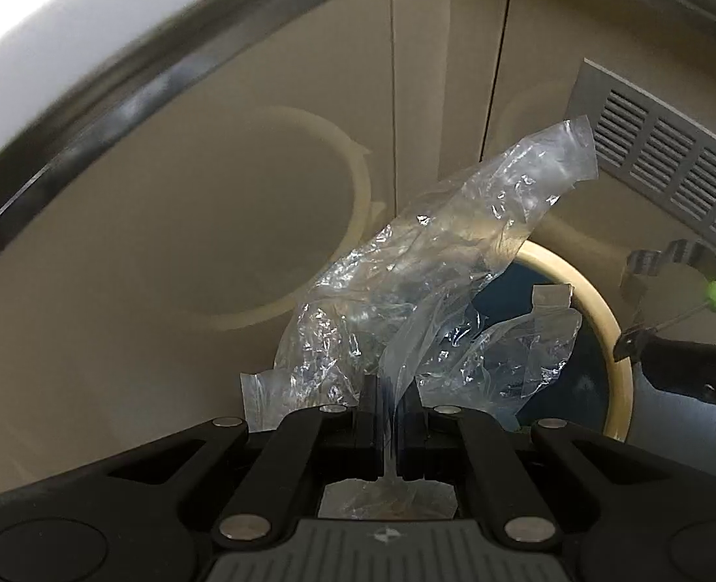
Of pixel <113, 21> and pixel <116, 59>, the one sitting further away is pixel <116, 59>.
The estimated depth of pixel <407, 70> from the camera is 33.0 centimetres.
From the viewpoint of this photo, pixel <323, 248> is 39.2 centimetres away.
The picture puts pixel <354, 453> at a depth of 9.8 centimetres.
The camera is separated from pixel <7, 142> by 13.1 centimetres.
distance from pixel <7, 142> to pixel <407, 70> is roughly 27.7 centimetres
